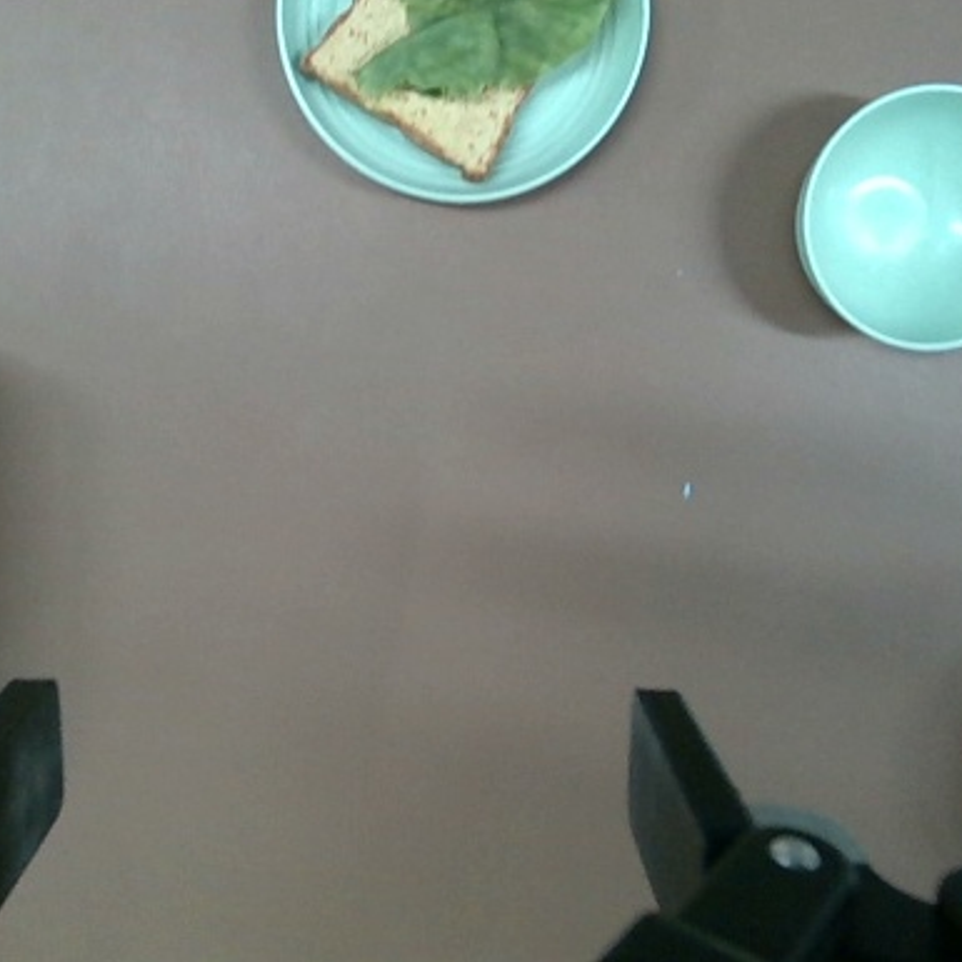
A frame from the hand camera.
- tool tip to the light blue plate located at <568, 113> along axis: 0.388 metres.
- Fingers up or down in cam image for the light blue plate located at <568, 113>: Up.
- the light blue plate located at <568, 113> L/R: Right.
